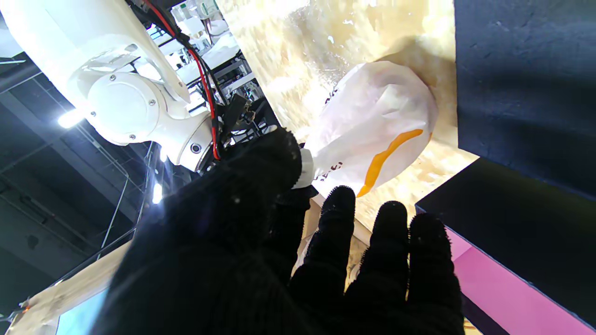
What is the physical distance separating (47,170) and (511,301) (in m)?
4.962

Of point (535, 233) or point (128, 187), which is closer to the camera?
point (535, 233)

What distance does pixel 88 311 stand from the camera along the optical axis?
0.869 m

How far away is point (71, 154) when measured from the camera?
12.340 ft

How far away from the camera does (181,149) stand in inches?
11.54

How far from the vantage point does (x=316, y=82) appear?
41.9cm

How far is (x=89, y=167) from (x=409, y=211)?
4900mm

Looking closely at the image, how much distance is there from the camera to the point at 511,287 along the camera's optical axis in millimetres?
239

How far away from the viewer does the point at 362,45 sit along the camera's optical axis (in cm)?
26.9

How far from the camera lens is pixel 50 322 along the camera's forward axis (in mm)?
900

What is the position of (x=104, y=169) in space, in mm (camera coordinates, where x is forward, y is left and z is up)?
(4082, 3080, 35)

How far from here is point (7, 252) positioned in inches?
122.61

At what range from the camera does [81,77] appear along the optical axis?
0.256m

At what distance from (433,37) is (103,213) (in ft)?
16.351

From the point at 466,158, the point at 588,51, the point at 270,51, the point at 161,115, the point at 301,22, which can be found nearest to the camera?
the point at 588,51

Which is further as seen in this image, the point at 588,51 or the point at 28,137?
the point at 28,137

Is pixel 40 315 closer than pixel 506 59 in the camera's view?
No

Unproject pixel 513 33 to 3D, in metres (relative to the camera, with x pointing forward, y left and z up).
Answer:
(0.125, -0.109, 0.069)

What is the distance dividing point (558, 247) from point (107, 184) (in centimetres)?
507.8

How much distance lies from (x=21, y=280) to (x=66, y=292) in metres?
3.371

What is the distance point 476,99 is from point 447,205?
7.6 cm

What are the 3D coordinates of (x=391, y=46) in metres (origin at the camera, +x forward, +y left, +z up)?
(0.234, -0.088, 0.115)

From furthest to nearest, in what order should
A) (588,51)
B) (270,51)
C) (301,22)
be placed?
(270,51) → (301,22) → (588,51)
